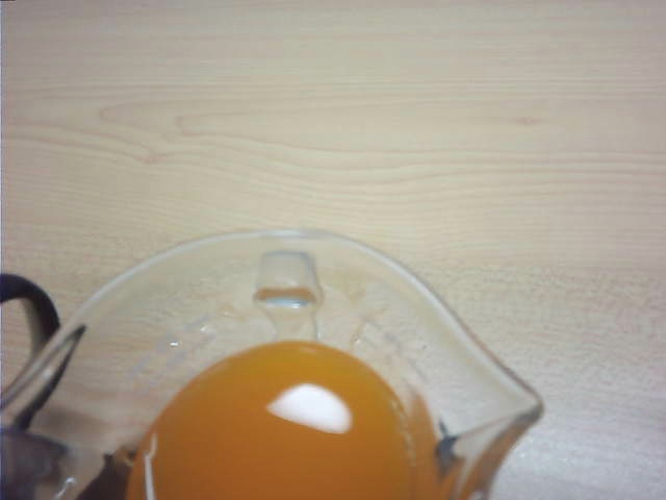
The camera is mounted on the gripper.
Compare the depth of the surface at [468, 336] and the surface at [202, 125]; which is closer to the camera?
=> The surface at [468, 336] is in front.
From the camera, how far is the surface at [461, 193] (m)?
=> The surface at [461, 193] sits about 0.180 meters away.
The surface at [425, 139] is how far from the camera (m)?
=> Roughly 0.208 meters.
